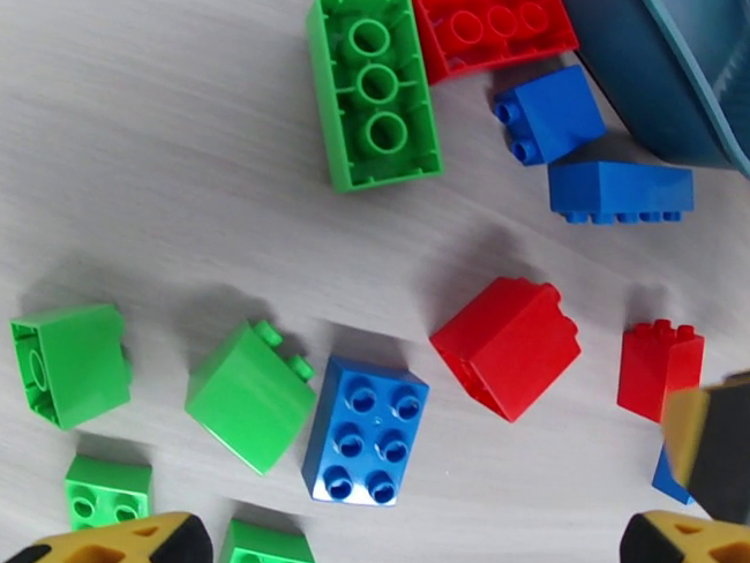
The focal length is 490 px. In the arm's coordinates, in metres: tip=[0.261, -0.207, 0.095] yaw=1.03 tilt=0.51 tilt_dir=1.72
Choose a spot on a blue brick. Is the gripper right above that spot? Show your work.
Blue brick: pixel (370, 405)
Where the gripper would land: (319, 440)
Gap right in the image ~ 0.017 m
Gap up in the image ~ 0.011 m
Image right, in the arm's axes = (cos(yaw), sin(yaw)) = (cos(1.03), sin(1.03)) = (0.515, 0.857)
Image up, in the arm's axes = (-sin(yaw), cos(yaw)) = (-0.857, 0.515)
Move = gap right * image right + gap up * image up = 0.017 * (0.515, 0.857) + 0.011 * (-0.857, 0.515) = (-0.001, 0.020) m
Goal = tip + move = (0.261, -0.207) + (-0.001, 0.020) = (0.260, -0.187) m
Length of the move = sqrt((-0.001)**2 + 0.020**2) = 0.02002 m
Lined up (within 0.02 m)? 0.02002 >= 0.02, so no
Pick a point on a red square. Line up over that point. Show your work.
Red square: pixel (508, 344)
Where the gripper would land: (319, 440)
Gap right in the image ~ 0.061 m
Gap up in the image ~ 0.030 m
Image right, in the arm's axes = (cos(yaw), sin(yaw)) = (cos(1.03), sin(1.03)) = (0.515, 0.857)
Image up, in the arm's axes = (-sin(yaw), cos(yaw)) = (-0.857, 0.515)
Move = gap right * image right + gap up * image up = 0.061 * (0.515, 0.857) + 0.030 * (-0.857, 0.515) = (0.006, 0.068) m
Goal = tip + move = (0.261, -0.207) + (0.006, 0.068) = (0.267, -0.139) m
Length of the move = sqrt(0.006**2 + 0.068**2) = 0.068 m
Already lined up (within 0.02 m)? 0.068 >= 0.02, so no
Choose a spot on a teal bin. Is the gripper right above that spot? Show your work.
Teal bin: pixel (710, 72)
Where the gripper would land: (319, 440)
Gap right in the image ~ 0.242 m
Gap up in the image ~ 0.183 m
Image right, in the arm's axes = (cos(yaw), sin(yaw)) = (cos(1.03), sin(1.03)) = (0.515, 0.857)
Image up, in the arm's axes = (-sin(yaw), cos(yaw)) = (-0.857, 0.515)
Move = gap right * image right + gap up * image up = 0.242 * (0.515, 0.857) + 0.183 * (-0.857, 0.515) = (-0.032, 0.302) m
Goal = tip + move = (0.261, -0.207) + (-0.032, 0.302) = (0.229, 0.095) m
Length of the move = sqrt((-0.032)**2 + 0.302**2) = 0.304 m
Lined up (within 0.02 m)? 0.304 >= 0.02, so no
